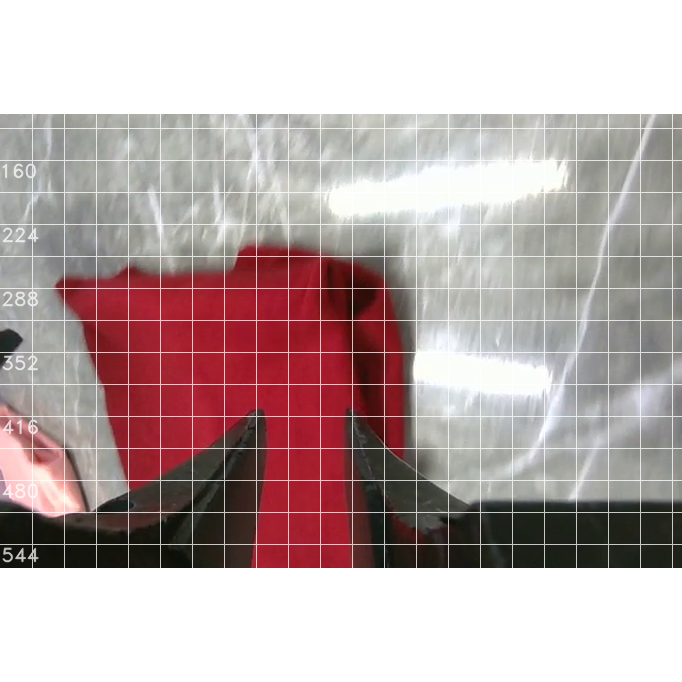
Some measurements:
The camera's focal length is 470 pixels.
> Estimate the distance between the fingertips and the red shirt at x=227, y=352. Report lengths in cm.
12.4
